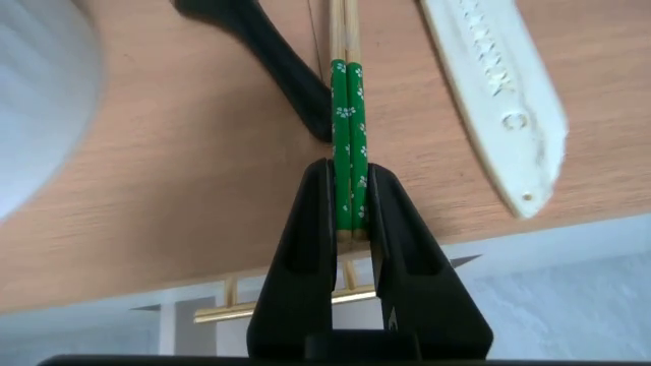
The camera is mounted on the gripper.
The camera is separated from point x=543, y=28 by 22.9 cm.
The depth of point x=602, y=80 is 21.2 cm.
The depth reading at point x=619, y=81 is 21.1 cm.
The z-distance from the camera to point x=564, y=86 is 21.1 cm.
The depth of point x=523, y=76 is 19.6 cm.
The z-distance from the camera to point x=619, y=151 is 18.9 cm.
